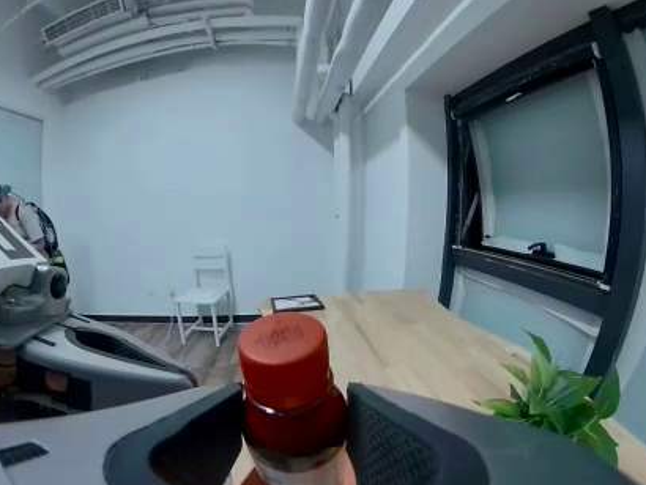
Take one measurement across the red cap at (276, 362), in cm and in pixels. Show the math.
True span ≈ 2.8 cm
Opposite edges: (241, 366), (329, 357)
Span in pixels = √((329 − 241)² + (366 − 357)²) = 88 px
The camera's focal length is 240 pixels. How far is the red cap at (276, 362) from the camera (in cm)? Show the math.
Depth = focal length × true span ÷ span in pixels = 240 × 2.8 ÷ 88 = 7.6 cm
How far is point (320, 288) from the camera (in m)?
2.422
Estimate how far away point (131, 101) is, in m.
1.892
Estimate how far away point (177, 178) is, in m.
2.109
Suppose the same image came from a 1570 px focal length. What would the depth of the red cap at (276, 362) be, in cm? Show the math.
Depth = focal length × true span ÷ span in pixels = 1570 × 2.8 ÷ 88 = 50.0 cm
